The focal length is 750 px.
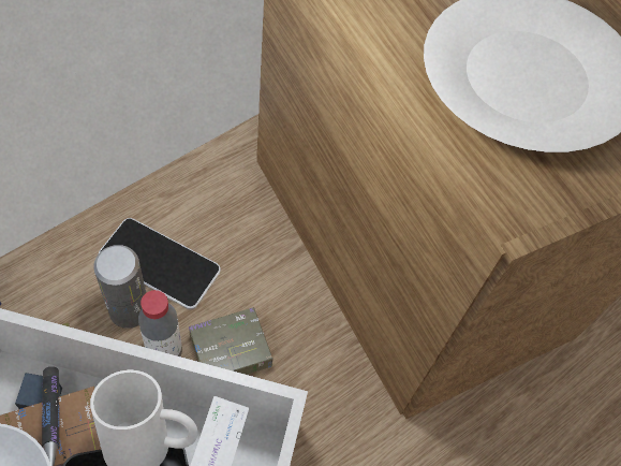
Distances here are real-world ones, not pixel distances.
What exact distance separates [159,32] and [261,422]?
1476 mm

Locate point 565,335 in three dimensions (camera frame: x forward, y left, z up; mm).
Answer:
(968, -317, -128)

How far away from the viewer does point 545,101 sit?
0.672 m

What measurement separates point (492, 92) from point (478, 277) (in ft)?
0.537

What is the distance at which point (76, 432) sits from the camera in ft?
2.713

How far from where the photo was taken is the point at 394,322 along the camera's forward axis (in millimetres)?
852

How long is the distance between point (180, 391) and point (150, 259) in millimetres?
206

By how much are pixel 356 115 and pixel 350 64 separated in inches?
2.05

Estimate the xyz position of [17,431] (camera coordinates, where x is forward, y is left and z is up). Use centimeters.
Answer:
(77.1, 30.7, -20.8)

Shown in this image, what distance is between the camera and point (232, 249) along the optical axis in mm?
1043

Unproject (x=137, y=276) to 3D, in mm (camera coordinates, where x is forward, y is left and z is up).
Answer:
(877, 203, -51)

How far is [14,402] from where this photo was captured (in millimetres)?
902

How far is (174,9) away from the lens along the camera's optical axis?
2.156 meters

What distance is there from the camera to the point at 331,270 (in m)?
0.985

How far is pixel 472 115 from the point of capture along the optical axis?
0.644 metres

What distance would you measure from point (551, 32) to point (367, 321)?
1.302ft

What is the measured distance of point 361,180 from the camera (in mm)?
789
